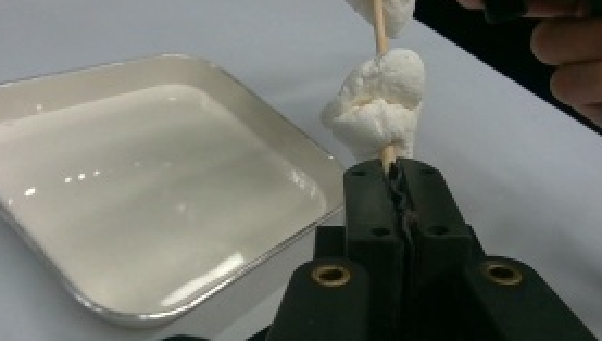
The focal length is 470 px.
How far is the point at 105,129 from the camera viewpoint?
26.3cm

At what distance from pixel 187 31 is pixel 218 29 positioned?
2.7 centimetres

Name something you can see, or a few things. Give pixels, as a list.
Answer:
- skewer (381, 24)

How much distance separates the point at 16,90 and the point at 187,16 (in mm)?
174

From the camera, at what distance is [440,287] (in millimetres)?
76

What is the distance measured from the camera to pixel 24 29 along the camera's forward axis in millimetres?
313

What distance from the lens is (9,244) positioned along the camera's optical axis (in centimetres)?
19.9

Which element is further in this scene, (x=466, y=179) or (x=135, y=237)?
(x=466, y=179)

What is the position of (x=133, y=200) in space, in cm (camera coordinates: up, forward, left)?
(-1.5, 23.1, 7.9)

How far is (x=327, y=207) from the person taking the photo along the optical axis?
10.35 inches

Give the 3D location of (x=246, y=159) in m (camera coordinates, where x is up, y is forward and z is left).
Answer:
(0.006, 0.276, 0.030)

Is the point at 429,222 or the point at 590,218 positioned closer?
the point at 429,222

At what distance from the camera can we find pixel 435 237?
0.075 m

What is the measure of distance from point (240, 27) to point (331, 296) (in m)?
0.365

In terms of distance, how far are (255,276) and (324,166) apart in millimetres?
81

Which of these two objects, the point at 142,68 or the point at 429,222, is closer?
the point at 429,222

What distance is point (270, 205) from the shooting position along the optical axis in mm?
253

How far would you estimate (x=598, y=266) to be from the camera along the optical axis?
0.298m
